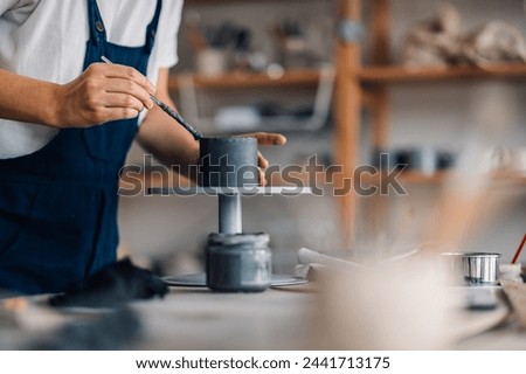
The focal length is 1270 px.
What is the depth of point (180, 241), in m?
3.33
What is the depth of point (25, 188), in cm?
185.7
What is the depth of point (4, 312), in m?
1.46
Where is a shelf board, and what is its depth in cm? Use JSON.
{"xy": [246, 80], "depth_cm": 315.2}
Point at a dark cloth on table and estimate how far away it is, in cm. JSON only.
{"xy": [112, 288], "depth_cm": 152.5}
